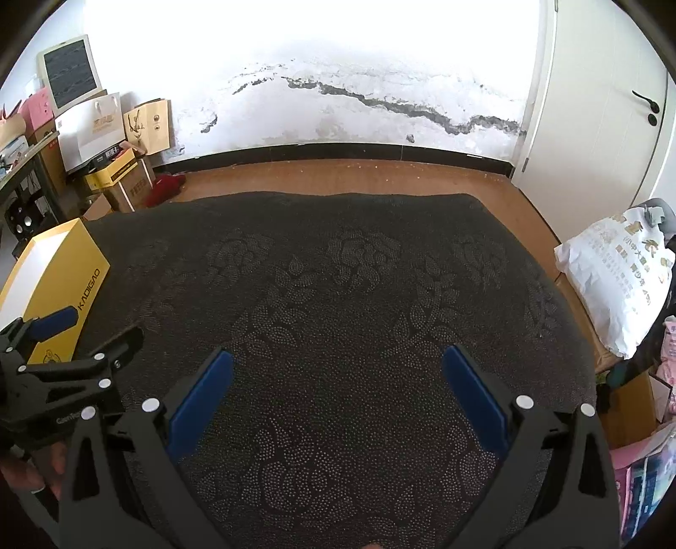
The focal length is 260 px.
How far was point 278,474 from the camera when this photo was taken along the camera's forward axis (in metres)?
0.16

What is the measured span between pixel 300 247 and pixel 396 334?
0.16 m

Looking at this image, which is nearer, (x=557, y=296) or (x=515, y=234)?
(x=557, y=296)

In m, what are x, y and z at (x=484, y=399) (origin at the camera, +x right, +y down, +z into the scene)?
(0.049, 0.042, 0.071)

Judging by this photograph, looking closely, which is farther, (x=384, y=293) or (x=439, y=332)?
(x=384, y=293)

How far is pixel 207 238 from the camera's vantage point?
34.0 cm

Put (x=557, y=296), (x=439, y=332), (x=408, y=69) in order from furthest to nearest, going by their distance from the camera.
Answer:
(x=408, y=69), (x=557, y=296), (x=439, y=332)

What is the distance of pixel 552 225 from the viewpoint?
1.06 meters

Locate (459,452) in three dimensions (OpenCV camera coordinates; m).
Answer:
(0.103, 0.151, 0.168)

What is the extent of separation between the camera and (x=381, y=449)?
0.580 feet

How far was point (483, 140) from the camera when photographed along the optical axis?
1286 millimetres

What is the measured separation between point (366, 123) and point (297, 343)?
55.49 inches

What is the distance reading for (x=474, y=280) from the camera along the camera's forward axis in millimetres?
291

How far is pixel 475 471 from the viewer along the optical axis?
0.505 feet

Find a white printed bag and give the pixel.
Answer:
(621, 273)

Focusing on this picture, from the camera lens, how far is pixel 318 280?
0.29 metres

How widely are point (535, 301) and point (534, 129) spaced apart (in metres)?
1.50

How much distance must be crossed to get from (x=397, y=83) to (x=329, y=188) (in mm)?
722
